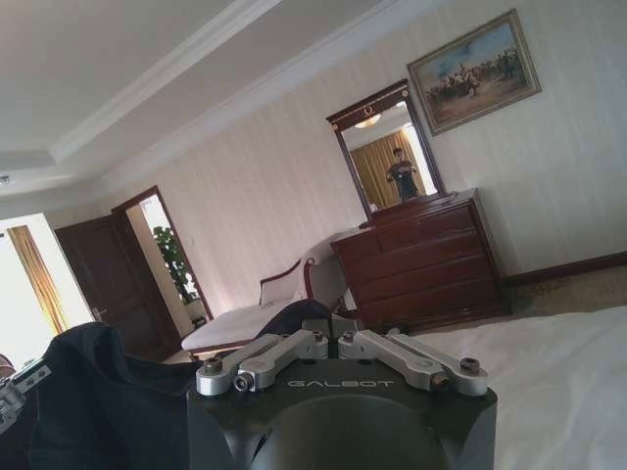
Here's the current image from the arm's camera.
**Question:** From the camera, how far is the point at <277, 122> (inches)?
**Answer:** 143.0 in

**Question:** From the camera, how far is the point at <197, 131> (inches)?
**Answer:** 159.7 in

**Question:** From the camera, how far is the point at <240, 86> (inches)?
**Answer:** 140.1 in

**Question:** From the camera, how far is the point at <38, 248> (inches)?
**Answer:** 178.7 in

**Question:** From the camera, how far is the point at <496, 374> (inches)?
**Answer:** 42.3 in

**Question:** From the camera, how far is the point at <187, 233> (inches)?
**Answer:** 176.8 in

